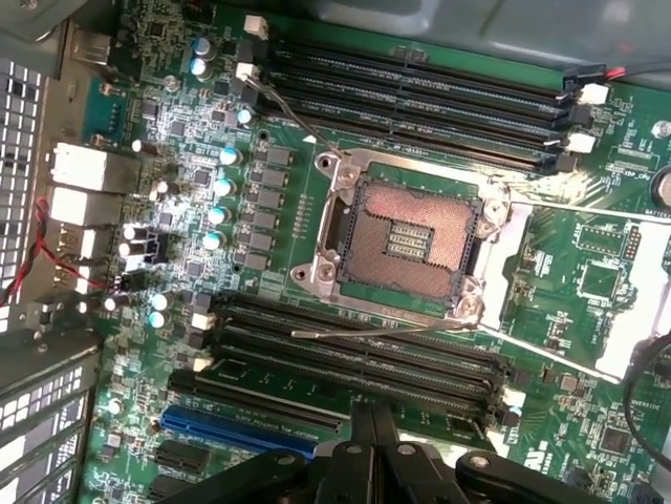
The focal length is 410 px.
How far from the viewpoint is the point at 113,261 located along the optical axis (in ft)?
0.703

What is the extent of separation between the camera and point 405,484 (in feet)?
0.284

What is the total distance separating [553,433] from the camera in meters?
0.203

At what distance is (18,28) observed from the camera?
14.9cm

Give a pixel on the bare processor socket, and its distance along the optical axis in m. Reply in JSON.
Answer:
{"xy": [404, 240], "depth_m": 0.200}

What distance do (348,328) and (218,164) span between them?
10.4cm

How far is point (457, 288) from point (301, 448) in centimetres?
11.2

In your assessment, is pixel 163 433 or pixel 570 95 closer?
pixel 570 95

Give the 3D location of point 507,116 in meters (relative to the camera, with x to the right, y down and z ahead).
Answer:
(0.079, -0.064, 0.187)

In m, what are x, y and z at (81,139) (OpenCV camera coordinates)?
(-0.121, -0.056, 0.195)

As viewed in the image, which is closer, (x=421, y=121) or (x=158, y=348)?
(x=421, y=121)

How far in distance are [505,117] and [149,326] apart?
20.4 centimetres

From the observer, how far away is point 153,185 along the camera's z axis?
0.205 m

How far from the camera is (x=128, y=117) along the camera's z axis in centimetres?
20.6

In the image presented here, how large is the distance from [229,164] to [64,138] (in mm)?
73

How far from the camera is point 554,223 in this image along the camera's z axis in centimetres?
19.4

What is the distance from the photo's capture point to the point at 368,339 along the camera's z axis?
0.206 m

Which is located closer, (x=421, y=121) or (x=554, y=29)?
(x=554, y=29)
